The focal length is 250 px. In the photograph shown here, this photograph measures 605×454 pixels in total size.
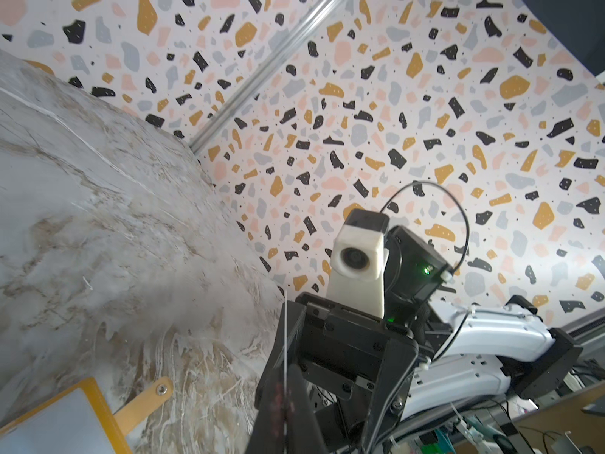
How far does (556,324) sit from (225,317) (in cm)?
78.9

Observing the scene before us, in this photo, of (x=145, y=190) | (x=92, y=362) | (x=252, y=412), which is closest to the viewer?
(x=92, y=362)

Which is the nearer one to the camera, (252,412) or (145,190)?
(252,412)

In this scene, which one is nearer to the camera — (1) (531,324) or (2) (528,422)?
(1) (531,324)

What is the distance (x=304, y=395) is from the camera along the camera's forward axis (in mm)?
77

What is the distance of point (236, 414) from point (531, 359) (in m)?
0.423

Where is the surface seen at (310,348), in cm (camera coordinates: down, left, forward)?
(10.4, -0.6, 23.1)

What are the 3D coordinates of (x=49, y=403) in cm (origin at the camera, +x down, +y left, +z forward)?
(13.3, 20.5, 18.5)

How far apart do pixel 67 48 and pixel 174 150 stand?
0.887 feet

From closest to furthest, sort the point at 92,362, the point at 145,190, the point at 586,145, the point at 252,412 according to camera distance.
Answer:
the point at 92,362
the point at 252,412
the point at 145,190
the point at 586,145

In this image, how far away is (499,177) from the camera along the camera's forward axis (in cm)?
71.4

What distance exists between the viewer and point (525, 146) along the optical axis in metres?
0.703

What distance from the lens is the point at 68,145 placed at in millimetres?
372

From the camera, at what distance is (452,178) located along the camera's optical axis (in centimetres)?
73.6

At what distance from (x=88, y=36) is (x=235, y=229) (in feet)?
1.533

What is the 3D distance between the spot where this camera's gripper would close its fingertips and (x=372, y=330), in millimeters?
127

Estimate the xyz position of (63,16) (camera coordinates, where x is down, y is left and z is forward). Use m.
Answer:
(-0.328, 0.400, 0.414)

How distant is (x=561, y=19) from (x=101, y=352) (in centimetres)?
110.3

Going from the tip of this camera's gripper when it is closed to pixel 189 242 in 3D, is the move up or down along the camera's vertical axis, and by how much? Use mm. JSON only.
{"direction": "up", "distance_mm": 25}

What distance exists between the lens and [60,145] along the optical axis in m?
0.359

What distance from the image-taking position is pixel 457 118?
0.730 metres

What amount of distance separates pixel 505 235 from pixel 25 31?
106.7cm

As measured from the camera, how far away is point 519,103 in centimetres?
70.5

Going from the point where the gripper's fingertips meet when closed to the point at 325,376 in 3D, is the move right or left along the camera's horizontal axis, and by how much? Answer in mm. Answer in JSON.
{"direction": "right", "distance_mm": 27}

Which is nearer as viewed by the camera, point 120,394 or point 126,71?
point 120,394

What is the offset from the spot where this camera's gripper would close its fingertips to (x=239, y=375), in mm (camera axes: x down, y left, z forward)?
(167, 94, 301)

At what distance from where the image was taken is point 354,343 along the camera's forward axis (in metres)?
0.206
